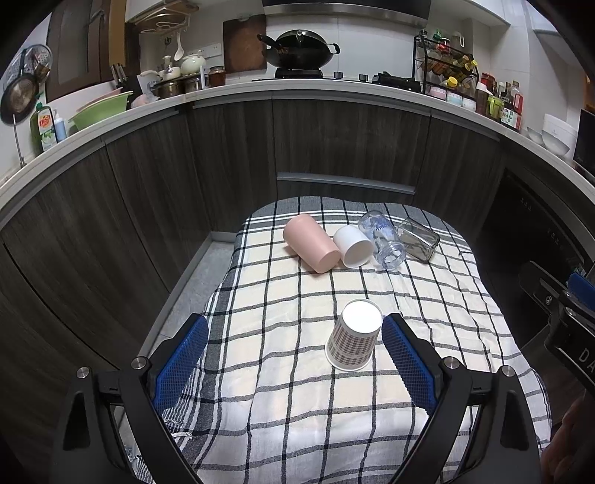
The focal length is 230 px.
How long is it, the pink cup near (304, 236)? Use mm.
It measures roughly 119 mm.
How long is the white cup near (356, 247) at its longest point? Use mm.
84 mm, roughly.
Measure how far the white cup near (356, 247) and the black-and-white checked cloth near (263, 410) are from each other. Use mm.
It's about 310 mm.
